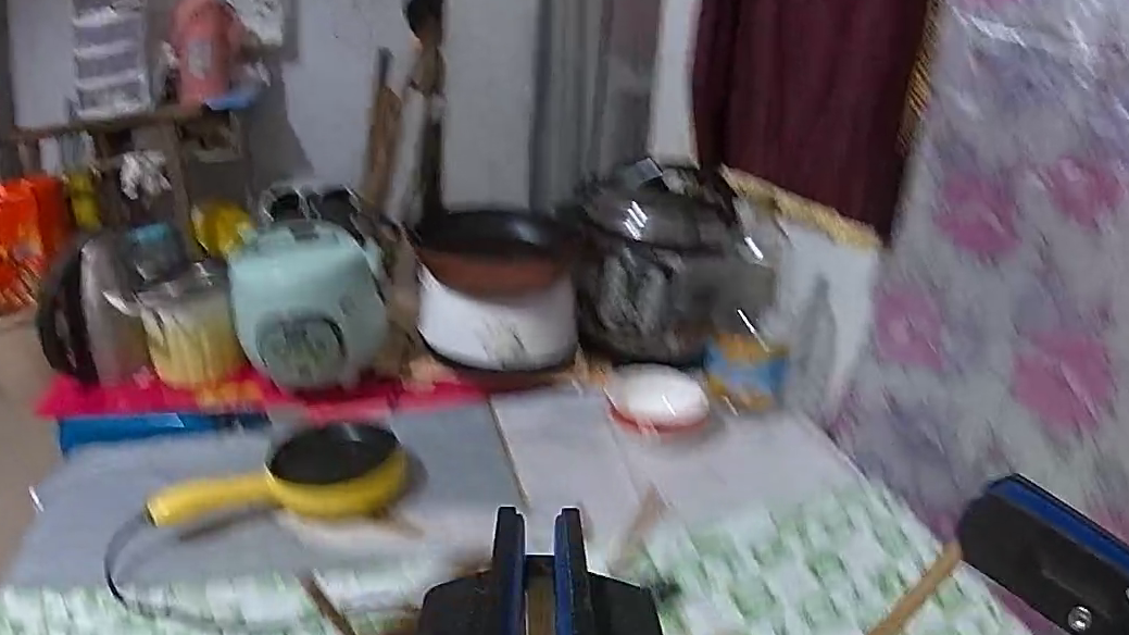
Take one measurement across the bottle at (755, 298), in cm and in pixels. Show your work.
Real size ~ 26.3 cm
Endpoints: (739, 412), (768, 210)
Size in pixels = sqrt((768 - 739)**2 + (412 - 210)**2) = 204 px
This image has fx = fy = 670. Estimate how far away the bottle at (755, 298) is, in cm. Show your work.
Distance from the camera = focal length * real size / size in pixels = 670 * 26.3 / 204 = 86.4 cm
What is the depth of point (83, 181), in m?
1.682
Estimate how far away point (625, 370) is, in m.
0.968
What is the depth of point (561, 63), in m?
2.182
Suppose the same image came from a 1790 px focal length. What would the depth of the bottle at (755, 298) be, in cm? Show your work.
Distance from the camera = focal length * real size / size in pixels = 1790 * 26.3 / 204 = 230.8 cm
